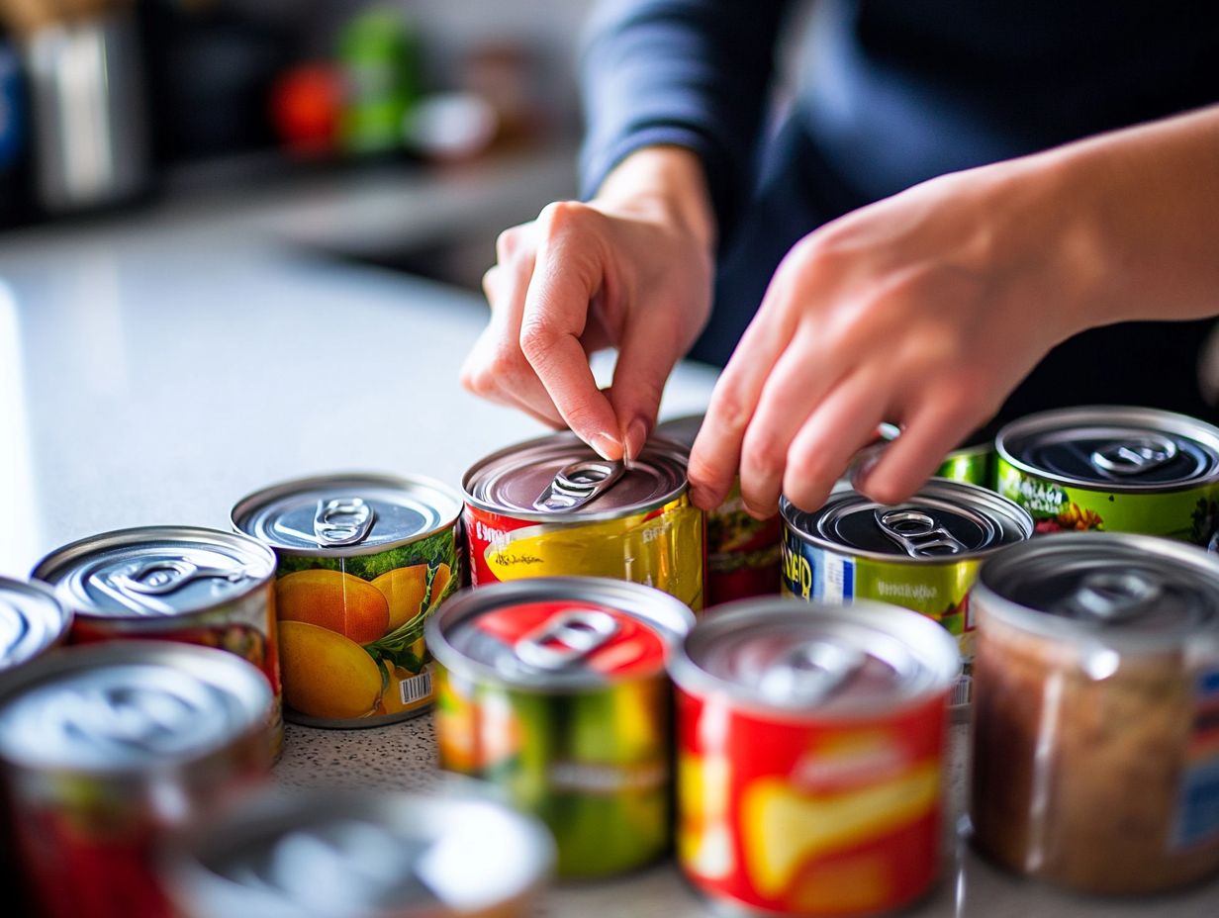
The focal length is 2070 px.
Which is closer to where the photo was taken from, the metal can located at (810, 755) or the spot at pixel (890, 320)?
metal can located at (810, 755)
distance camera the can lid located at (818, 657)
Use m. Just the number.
0.521
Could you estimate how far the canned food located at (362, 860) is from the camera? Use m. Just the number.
0.462
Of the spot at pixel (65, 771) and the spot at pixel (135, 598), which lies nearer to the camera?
spot at pixel (65, 771)
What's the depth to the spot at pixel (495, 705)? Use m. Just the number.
0.509
